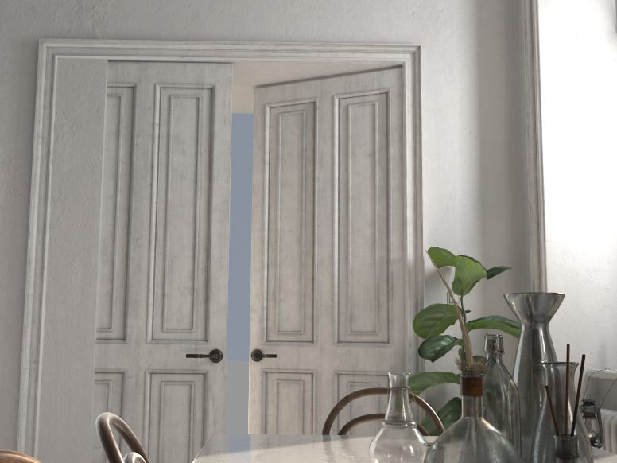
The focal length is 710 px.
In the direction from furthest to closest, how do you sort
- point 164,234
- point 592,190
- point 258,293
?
point 258,293, point 164,234, point 592,190

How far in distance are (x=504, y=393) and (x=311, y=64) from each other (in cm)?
357

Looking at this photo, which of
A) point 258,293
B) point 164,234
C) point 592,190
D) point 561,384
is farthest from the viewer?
point 258,293

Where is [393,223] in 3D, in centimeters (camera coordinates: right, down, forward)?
(53, -5, 437)

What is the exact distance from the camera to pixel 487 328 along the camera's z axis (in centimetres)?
385

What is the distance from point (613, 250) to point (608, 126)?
0.71m

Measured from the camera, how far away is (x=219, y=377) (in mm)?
4166

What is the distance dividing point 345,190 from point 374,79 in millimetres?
730

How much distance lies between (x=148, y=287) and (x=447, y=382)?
6.03 ft

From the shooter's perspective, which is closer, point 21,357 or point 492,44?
point 21,357

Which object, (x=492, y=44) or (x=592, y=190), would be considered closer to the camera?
(x=592, y=190)

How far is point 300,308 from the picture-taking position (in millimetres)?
4532

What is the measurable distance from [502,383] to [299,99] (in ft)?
12.1

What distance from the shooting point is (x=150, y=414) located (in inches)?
163

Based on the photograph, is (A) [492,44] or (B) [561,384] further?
(A) [492,44]

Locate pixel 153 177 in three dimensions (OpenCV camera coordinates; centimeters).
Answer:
(-95, -34, 434)

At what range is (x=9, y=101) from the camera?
4361 mm

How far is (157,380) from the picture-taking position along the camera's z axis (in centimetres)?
416

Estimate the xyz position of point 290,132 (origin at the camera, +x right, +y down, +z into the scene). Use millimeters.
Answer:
(-121, -661, 4746)

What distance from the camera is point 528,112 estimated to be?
4.21 meters

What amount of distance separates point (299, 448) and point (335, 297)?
2562 mm

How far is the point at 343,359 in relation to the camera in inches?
172

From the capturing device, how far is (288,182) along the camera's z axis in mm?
4698
